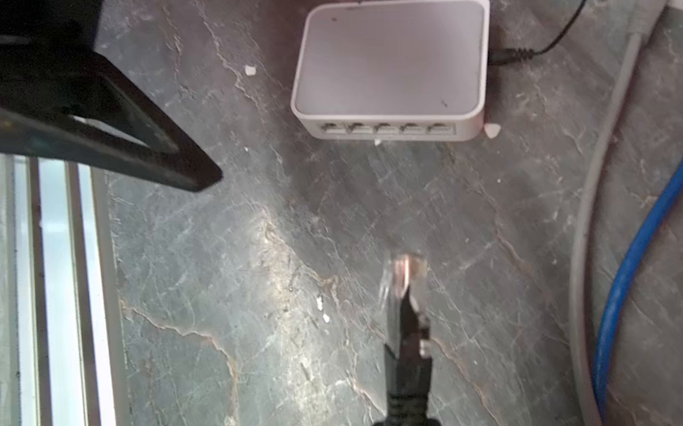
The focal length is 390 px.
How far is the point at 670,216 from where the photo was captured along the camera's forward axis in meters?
0.160

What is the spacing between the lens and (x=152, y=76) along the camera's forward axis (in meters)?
0.290

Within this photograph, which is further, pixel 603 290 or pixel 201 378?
pixel 201 378

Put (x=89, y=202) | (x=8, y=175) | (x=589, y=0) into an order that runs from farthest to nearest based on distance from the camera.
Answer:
(x=8, y=175), (x=89, y=202), (x=589, y=0)

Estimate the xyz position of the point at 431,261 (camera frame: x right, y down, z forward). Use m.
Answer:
(0.047, 0.023, 0.192)

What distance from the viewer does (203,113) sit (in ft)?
0.875

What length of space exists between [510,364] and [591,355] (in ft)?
0.116

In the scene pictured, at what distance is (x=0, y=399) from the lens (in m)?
0.251

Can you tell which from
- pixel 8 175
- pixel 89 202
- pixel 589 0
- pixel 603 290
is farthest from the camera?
pixel 8 175

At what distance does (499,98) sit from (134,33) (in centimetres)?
26.2

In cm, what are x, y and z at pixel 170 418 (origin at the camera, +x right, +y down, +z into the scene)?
(-8.7, 10.1, 21.5)

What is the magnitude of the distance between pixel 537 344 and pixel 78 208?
11.26 inches

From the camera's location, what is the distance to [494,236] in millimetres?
185

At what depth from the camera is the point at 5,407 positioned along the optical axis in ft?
0.813

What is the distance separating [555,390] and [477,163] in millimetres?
109

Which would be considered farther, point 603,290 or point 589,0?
point 589,0

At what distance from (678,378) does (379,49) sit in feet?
0.667

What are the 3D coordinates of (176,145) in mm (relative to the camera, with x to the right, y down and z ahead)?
(-53, -21, 138)

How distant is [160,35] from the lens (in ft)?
0.981

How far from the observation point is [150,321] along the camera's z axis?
235 millimetres

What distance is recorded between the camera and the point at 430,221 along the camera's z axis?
198 mm

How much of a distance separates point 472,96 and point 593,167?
6.5 centimetres

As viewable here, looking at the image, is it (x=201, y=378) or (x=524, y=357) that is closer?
(x=524, y=357)
